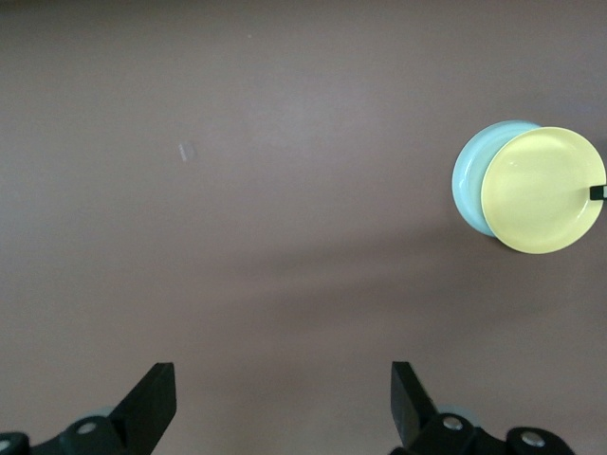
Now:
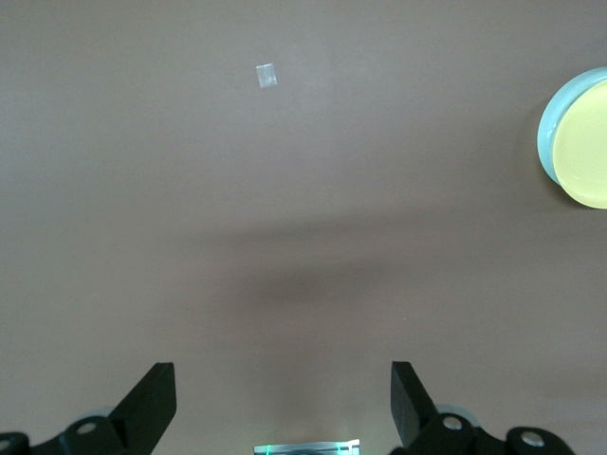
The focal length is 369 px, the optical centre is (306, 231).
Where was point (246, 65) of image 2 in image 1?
[169, 143]
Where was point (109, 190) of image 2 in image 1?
[57, 262]
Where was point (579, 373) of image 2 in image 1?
[535, 419]
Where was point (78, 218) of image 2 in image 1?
[31, 289]
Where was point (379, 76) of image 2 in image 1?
[292, 143]
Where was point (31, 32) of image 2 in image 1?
out of view
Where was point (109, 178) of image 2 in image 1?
[56, 252]
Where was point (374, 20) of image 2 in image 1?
[281, 94]
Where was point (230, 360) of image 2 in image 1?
[181, 419]
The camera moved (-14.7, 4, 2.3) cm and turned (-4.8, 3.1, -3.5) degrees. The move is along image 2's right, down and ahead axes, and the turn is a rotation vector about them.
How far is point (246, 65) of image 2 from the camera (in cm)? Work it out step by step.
In image 1: (169, 143)
Lens distortion: small
With the camera's turn undone = (169, 143) rotated by (4.8, -3.1, 3.5) degrees = (149, 98)
Shift in x = 149 - 246 = -97 px
Pixels from centre = 149 - 306 = -157 px
Depth = (focal length * move right - pixels from centre * move ahead) / shift = (369 * (-14.7) - (-157) * 2.3) / (-97) = (-5424.3 - (-361.1)) / (-97) = -5063.2 / (-97) = 52.2 cm
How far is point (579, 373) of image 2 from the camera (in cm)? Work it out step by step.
In image 1: (535, 419)
Lens distortion: small
With the camera's turn undone = (535, 419) rotated by (4.8, -3.1, 3.5) degrees = (490, 389)
Shift in x = 490 - 579 = -89 px
Pixels from centre = 490 - 306 = 184 px
Depth = (focal length * move right - pixels from centre * move ahead) / shift = (369 * (-14.7) - 184 * 2.3) / (-89) = (-5424.3 - 423.2) / (-89) = -5847.5 / (-89) = 65.7 cm
